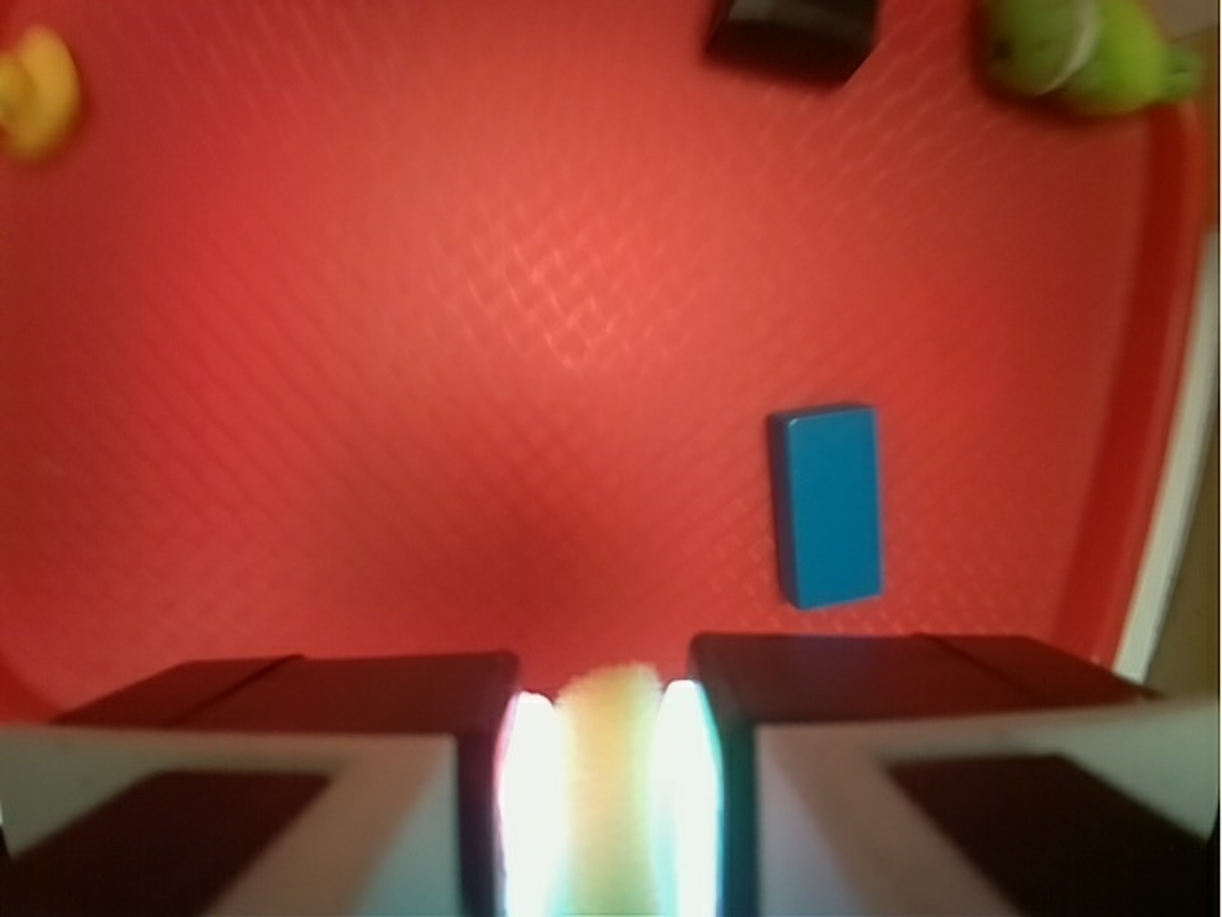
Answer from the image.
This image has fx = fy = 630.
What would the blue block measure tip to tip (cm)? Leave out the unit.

6.2

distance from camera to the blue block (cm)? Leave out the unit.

18.8

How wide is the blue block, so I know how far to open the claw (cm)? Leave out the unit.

3.2

